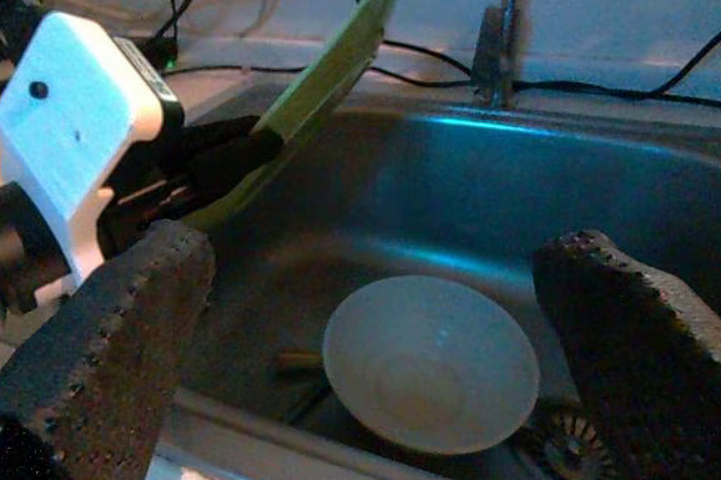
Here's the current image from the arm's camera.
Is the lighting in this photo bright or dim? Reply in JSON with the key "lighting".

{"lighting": "dim"}

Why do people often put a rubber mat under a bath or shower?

A rubber mat helps keep people from slipping on a wet surface.

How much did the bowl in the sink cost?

Can't tell from the photo.

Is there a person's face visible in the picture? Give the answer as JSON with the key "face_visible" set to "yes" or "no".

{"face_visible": "no"}

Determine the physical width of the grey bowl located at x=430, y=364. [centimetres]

16.7 centimeters.

